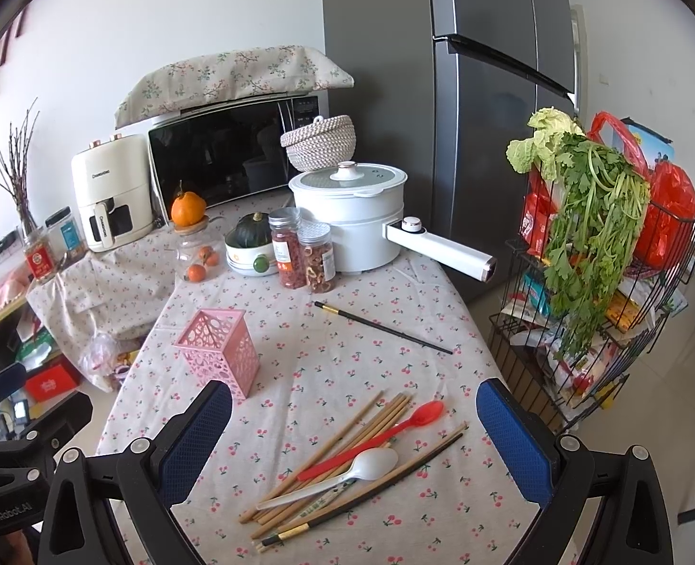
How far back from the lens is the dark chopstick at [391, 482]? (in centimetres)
25.0
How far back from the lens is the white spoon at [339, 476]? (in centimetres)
25.8
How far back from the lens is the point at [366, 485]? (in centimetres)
25.2
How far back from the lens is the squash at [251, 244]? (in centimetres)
58.4
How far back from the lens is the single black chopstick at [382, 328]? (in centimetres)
45.5
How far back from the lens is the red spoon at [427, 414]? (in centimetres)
31.6
